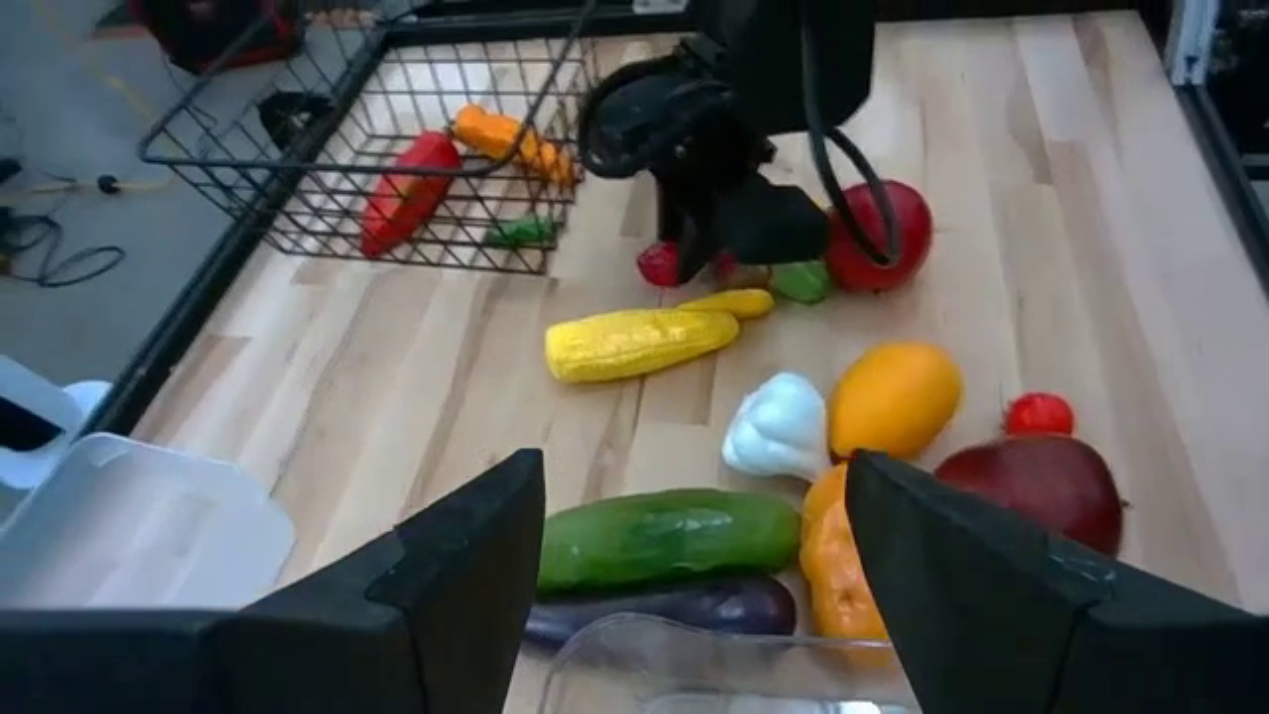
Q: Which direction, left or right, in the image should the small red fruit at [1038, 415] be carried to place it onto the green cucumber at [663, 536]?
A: left
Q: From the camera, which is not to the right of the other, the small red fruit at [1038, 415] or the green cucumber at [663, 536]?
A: the green cucumber
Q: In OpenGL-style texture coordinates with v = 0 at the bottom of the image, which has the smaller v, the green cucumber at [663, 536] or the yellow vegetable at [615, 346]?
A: the green cucumber
